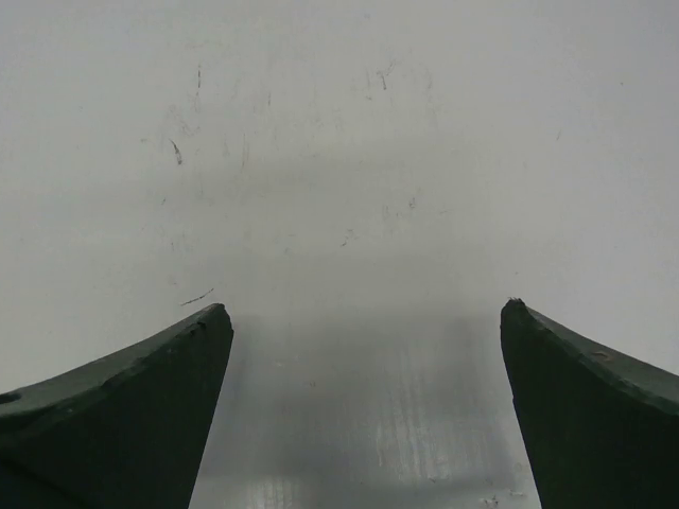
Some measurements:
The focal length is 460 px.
the point at (x=32, y=23) depth from viewpoint - 238 millimetres.
the point at (x=42, y=431) depth - 66 millimetres.
the point at (x=497, y=294) distance from viewpoint - 182 millimetres.
the point at (x=257, y=130) camera distance - 213 millimetres.
